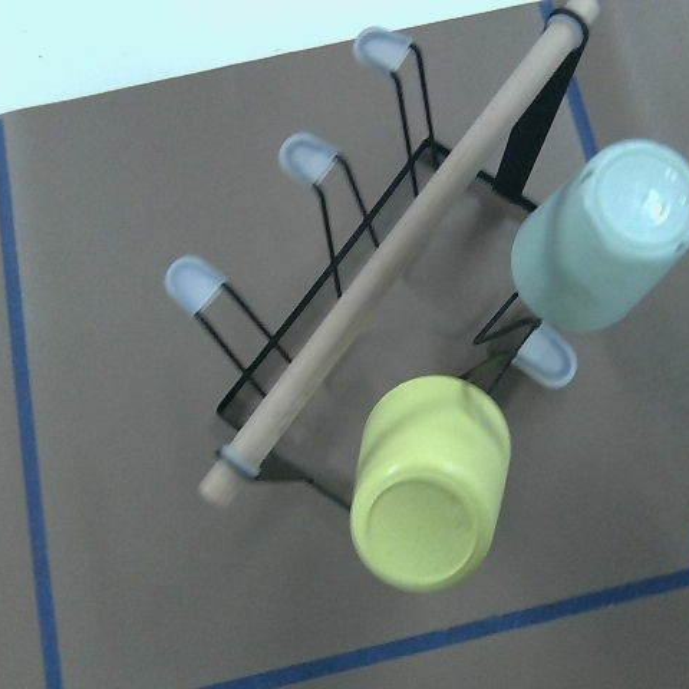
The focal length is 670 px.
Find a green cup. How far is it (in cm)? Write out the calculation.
Position in the image: (597, 238)
Opposite edges: (532, 311), (684, 158)
Apparent size = sqrt((684 - 532)^2 + (311 - 158)^2) = 216 px
Real size ≈ 8.8 cm
Depth = focal length * real size / apparent size = 670 * 8.8 / 216 = 27.3 cm
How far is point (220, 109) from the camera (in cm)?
48.2
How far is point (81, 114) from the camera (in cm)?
48.1
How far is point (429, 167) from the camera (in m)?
0.468
